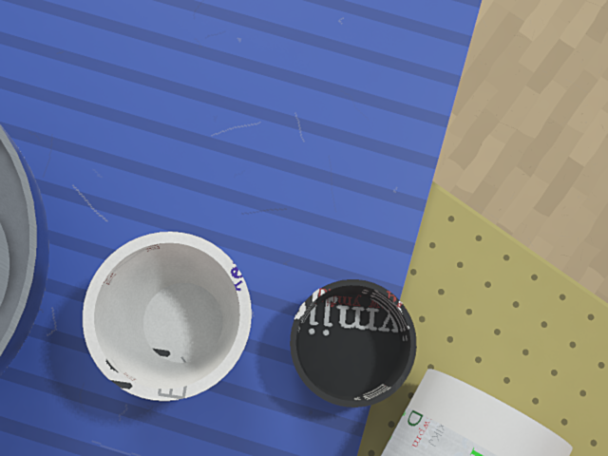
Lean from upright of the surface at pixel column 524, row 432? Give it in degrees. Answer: 80°
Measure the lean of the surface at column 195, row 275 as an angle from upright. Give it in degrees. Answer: 17°
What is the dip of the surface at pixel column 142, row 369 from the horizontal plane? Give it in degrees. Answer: 76°
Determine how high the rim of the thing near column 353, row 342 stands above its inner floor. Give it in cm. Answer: 2 cm
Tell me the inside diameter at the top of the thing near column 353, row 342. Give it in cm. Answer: 4 cm
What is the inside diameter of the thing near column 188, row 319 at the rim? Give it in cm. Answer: 5 cm
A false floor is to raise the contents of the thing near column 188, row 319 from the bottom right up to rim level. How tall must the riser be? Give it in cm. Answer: 4 cm
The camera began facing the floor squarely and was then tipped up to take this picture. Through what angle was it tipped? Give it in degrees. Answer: 10°
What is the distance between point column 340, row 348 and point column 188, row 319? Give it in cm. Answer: 6 cm
